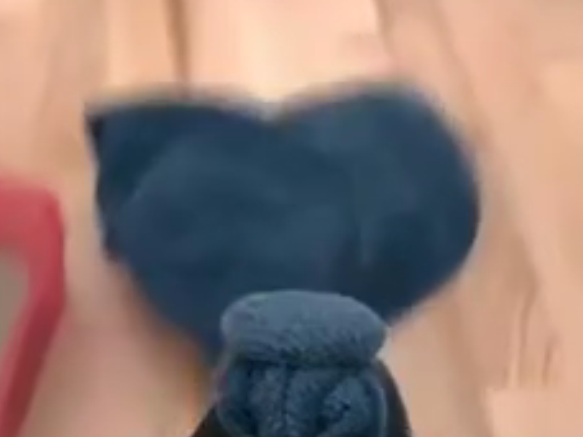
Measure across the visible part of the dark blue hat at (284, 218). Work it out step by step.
Real size ≈ 20.4 cm
Endpoints: (103, 234), (475, 202)
Apparent size = √((475 - 103)² + (234 - 202)²) = 373 px
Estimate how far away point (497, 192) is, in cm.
48.7
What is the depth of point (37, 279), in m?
0.408
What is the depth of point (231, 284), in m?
0.376
